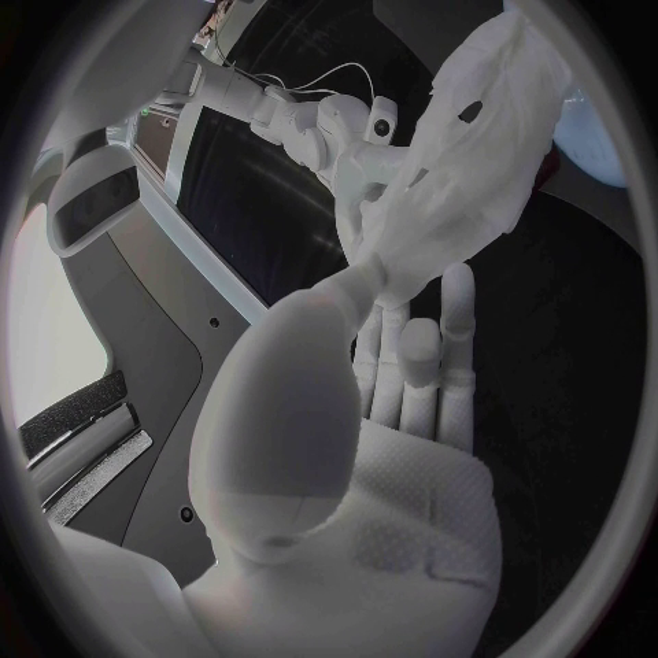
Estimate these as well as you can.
Between point <166, 400> and point <236, 221>, the one lying at greater depth is point <236, 221>.
The estimated depth of point <324, 232> from the camera is 117.1 centimeters.
The image puts point <294, 277> at a depth of 139.6 centimeters.
The vector from point <169, 248> to point <236, 221> has a length of 59.3 centimeters.
From where the picture was taken, point <178, 226> is about 118.5 centimeters away.
In this image, the depth of point <251, 215> is roughly 117.5 centimeters.
The real-world distance between point <178, 226> and point <251, 215> is approximately 73.2 centimeters.
The real-world distance between point <166, 400> and point <294, 277> is approximately 112.7 centimeters.
